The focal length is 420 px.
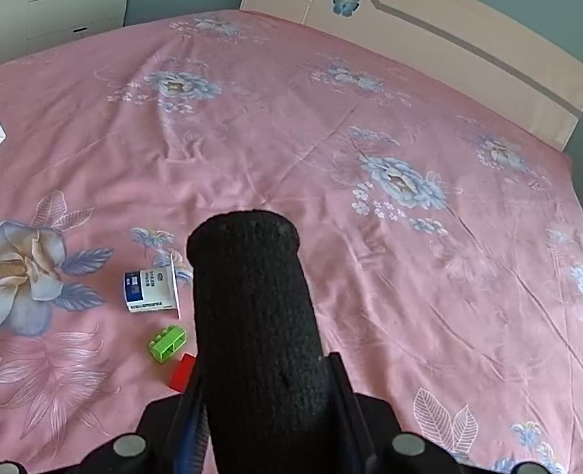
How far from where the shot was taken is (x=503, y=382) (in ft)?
1.841

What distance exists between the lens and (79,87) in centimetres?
89.7

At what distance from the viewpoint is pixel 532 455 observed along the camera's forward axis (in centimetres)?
46.9

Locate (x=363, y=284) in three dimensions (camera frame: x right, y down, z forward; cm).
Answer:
(11.2, 7.2, 63.7)

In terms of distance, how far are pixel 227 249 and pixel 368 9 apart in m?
2.088

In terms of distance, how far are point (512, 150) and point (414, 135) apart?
0.574 meters

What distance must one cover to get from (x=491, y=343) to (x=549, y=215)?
740mm

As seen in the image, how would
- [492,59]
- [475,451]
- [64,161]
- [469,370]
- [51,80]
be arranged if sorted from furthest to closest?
[492,59]
[51,80]
[64,161]
[469,370]
[475,451]

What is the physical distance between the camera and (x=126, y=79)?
38.88 inches

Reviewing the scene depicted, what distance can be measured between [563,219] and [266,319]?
4.577 ft

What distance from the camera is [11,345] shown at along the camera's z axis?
382 millimetres

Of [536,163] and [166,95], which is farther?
[536,163]

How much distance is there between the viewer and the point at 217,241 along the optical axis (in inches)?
4.16

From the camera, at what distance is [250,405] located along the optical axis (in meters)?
0.087

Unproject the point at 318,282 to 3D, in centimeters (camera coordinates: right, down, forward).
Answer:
(4.1, 6.8, 62.2)

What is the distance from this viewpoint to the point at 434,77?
1.867m

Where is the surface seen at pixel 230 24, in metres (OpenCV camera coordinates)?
(-0.254, -0.938, 1.669)

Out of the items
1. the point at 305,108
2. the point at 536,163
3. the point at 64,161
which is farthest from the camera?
the point at 536,163

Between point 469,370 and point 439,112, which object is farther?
point 439,112

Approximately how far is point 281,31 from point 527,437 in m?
1.820

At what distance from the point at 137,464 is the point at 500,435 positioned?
1.881 ft

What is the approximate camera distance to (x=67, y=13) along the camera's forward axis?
6.330 feet

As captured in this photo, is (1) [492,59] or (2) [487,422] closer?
(2) [487,422]
